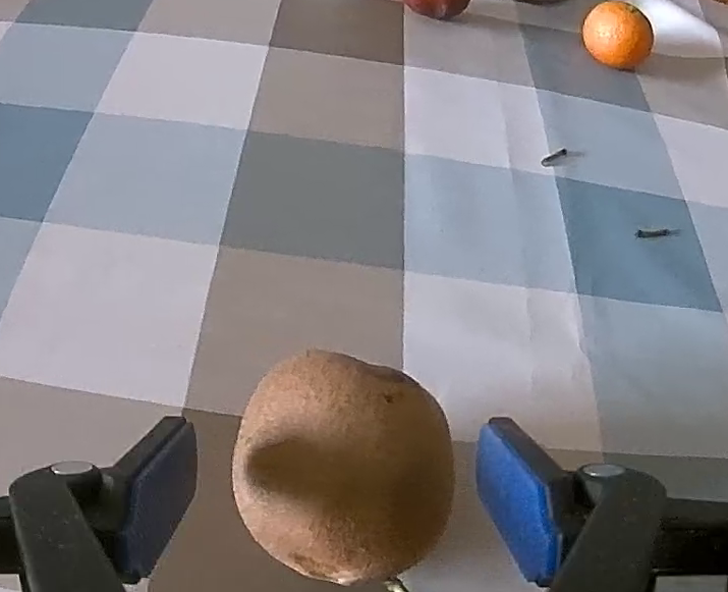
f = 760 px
What distance is the point at <575, 280> from the camera at? Report lengths in centimeters. Digits only. 27.1
From the camera, how far is the point at <162, 33>? Report lengths in centimeters. Digits only. 33.1
Measure how far the point at <472, 426> and the point at <575, 280> are from each other. Report lengths in centimeters. Digits only. 7.8
